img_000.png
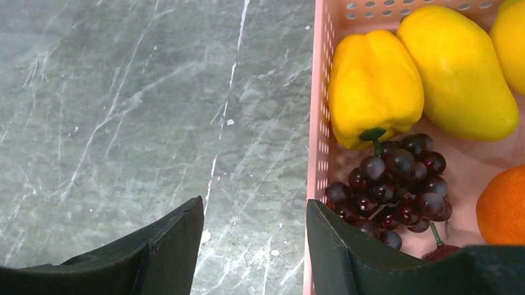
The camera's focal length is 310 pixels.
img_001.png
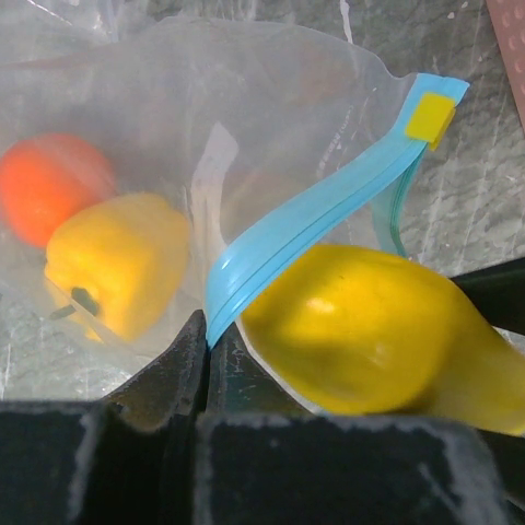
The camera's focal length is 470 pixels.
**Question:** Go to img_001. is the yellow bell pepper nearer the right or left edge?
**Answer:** left

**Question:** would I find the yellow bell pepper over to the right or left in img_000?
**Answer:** right

